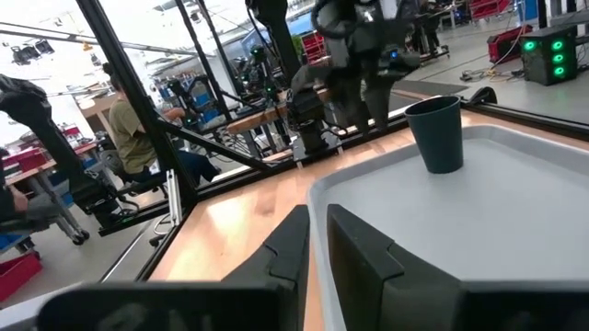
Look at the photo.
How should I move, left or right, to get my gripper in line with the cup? Right
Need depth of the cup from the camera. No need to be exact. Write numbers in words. Forty-six centimetres
